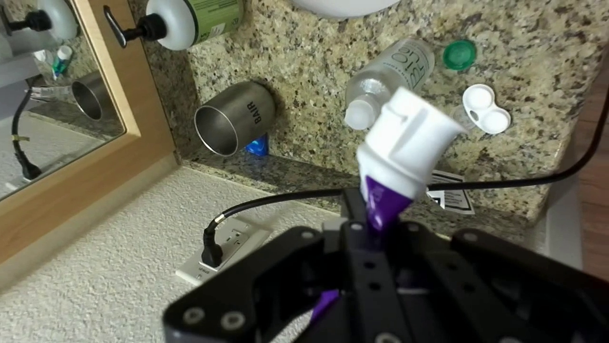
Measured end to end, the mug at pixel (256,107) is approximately 124 millimetres.
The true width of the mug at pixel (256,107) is 81 millimetres.
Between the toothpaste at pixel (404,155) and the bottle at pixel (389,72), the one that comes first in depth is the toothpaste.
